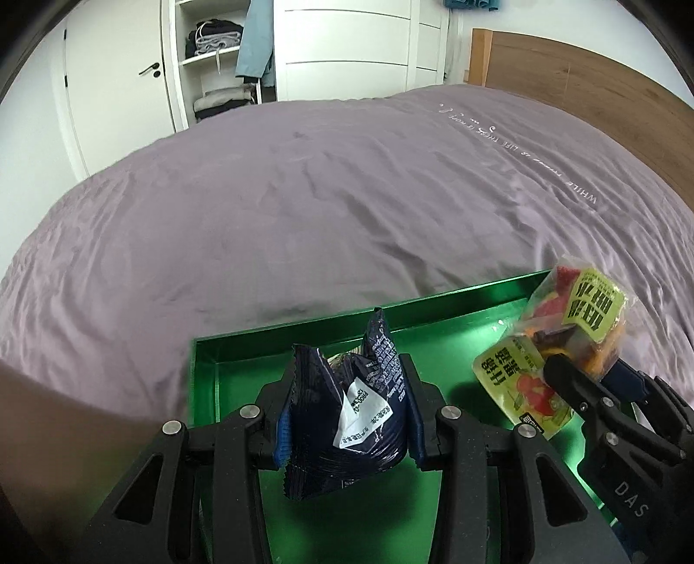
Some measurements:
(1) Which has the lower depth value, pixel (x=170, y=418) or pixel (x=366, y=512)? Return JSON.
Solution: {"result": "pixel (x=366, y=512)"}
(2) Depth of pixel (x=292, y=452) from the viewer? Use cm. Return JSON.
Solution: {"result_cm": 7.9}
(3) What's the range from the camera to pixel (x=328, y=334)? Use cm. Return JSON.
Solution: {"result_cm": 17.2}
